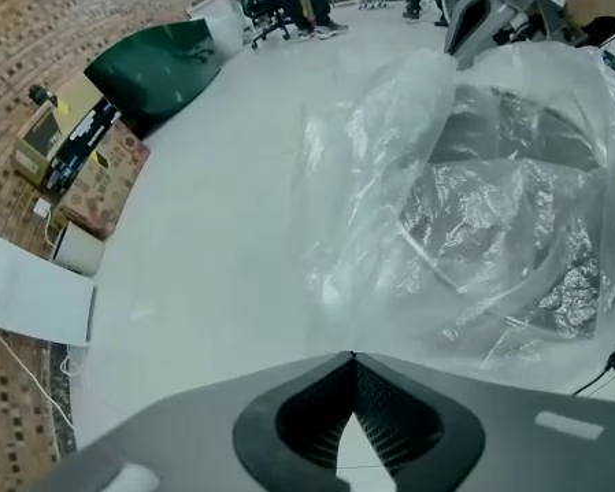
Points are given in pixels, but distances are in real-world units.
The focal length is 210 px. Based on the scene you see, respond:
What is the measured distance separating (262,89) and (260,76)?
0.857 feet

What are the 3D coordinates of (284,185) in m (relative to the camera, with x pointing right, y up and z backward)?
(-0.068, 0.168, -0.578)

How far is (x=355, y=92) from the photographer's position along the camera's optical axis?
0.690m

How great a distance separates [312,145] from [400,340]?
0.584 metres

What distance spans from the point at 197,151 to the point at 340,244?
2.715 ft

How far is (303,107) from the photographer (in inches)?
29.25

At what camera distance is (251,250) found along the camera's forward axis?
521mm

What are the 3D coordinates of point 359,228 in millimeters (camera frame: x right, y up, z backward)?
(114, 41, -448)

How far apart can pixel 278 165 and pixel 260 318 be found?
0.444 meters

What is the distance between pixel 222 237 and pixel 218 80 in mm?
1606

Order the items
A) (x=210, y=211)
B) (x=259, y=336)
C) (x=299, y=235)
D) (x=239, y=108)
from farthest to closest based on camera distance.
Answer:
(x=239, y=108)
(x=210, y=211)
(x=299, y=235)
(x=259, y=336)

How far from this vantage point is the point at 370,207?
0.461m

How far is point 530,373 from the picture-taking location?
0.677ft

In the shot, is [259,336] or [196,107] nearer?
[259,336]

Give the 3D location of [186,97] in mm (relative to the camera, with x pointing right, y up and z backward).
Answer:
(-926, 1072, -1297)

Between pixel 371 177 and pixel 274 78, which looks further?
pixel 274 78

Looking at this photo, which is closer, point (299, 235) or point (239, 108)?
point (299, 235)

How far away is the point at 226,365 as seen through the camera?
41.6cm

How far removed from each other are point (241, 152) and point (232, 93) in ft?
2.321

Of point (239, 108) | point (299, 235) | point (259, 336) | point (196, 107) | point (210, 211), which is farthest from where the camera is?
point (196, 107)

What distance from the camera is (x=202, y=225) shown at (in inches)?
24.84

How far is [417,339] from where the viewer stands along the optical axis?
1.057ft

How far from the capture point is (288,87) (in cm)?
88.2
